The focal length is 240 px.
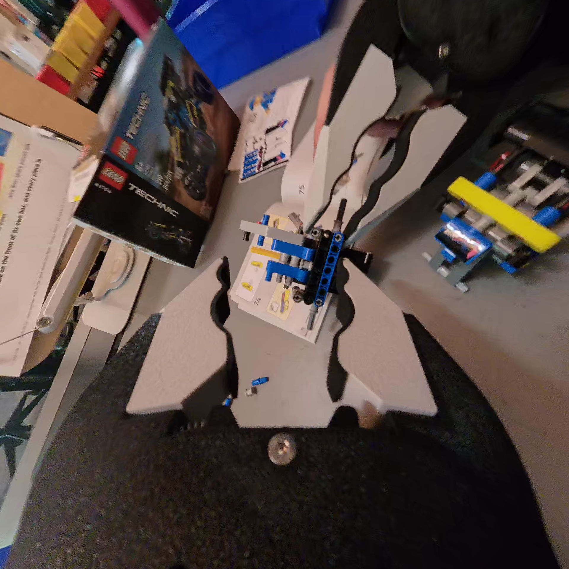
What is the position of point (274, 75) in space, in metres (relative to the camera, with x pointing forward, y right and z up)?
(0.388, -0.017, 0.340)

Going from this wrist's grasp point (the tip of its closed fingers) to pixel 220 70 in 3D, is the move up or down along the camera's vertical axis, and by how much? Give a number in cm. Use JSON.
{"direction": "up", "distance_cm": 37.1}

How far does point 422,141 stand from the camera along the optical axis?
0.141 metres

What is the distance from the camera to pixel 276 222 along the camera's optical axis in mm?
262

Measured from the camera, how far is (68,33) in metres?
1.236

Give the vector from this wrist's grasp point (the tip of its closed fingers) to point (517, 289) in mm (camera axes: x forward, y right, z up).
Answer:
(5, 154, -18)

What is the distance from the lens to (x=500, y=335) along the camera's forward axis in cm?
15.5

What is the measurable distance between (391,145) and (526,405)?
224 millimetres

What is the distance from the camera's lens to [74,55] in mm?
1263

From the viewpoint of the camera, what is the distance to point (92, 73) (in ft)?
4.606

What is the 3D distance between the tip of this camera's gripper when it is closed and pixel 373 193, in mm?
76

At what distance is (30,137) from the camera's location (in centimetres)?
28.1

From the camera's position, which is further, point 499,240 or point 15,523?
point 15,523

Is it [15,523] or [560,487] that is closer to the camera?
[560,487]

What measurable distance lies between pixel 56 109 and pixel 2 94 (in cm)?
4.5

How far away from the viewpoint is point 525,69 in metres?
0.203

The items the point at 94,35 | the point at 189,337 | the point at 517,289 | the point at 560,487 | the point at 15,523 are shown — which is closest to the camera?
the point at 189,337

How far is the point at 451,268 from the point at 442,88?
0.114 metres

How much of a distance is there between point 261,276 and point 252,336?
0.066m

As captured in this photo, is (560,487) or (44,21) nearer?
(560,487)

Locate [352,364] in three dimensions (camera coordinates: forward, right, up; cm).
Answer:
(7.2, 2.1, -2.4)

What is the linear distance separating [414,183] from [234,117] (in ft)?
1.122

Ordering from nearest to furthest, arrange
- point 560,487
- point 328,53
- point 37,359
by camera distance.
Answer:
point 560,487
point 37,359
point 328,53

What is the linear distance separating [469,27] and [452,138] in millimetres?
47

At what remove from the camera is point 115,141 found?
240 millimetres

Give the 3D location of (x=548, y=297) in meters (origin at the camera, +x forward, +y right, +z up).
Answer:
(0.149, 0.164, -0.008)

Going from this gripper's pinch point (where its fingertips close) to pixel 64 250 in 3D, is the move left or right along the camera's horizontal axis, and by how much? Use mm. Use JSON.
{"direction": "left", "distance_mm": 267}
